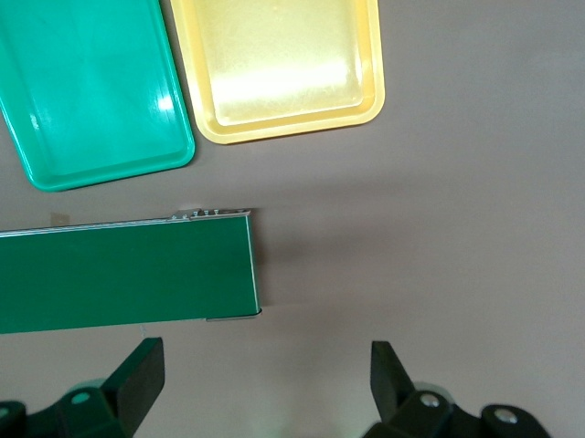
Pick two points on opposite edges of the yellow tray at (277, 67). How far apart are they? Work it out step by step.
Actual size ≈ 26.6 cm
Opposite edges: (186, 72), (381, 57)
Size in the image = √((381 - 186)² + (72 - 57)²) = 196 px
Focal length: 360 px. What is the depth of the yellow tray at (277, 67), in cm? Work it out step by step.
Distance = focal length × actual size / size in the image = 360 × 26.6 / 196 = 48.9 cm
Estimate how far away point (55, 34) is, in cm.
48.6
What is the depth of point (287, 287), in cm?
58.6
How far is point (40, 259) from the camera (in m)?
0.494
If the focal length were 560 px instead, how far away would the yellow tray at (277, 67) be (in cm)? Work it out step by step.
Distance = focal length × actual size / size in the image = 560 × 26.6 / 196 = 76.0 cm
